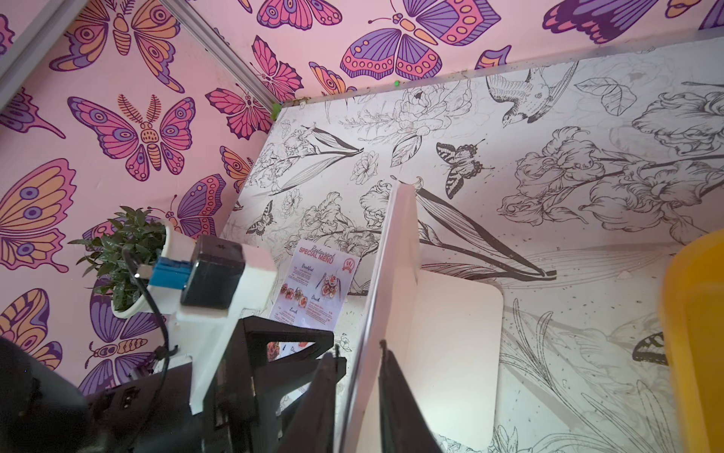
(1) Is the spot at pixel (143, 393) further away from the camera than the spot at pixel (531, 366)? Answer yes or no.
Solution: No
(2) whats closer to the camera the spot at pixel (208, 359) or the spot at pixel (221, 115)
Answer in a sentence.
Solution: I'd say the spot at pixel (208, 359).
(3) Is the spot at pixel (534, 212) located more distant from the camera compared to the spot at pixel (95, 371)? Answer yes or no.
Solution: No
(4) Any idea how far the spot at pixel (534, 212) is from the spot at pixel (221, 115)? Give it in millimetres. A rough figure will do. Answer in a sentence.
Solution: It's about 730 mm.
